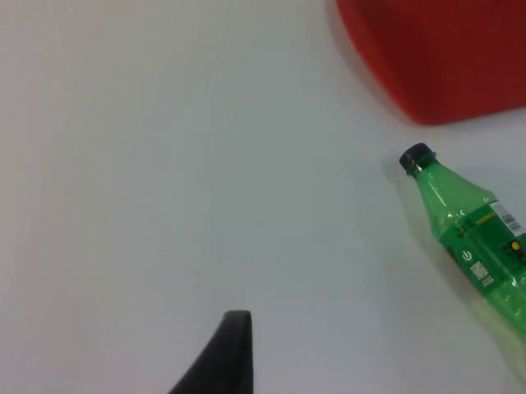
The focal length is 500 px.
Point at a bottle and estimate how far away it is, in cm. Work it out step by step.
Position in the image: (472, 225)
Opposite edges: (451, 256), (505, 209)
Size in pixels = √((505 − 451)² + (256 − 209)²) = 72 px
Real size ≈ 5.8 cm
Distance = focal length × real size ÷ size in pixels = 500 × 5.8 ÷ 72 = 40.3 cm
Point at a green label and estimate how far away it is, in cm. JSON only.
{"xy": [486, 241], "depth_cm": 40.7}
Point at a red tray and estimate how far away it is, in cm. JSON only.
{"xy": [448, 57], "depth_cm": 58.3}
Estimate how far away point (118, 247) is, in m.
0.445
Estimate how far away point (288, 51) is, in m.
0.580
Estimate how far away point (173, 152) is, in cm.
50.0
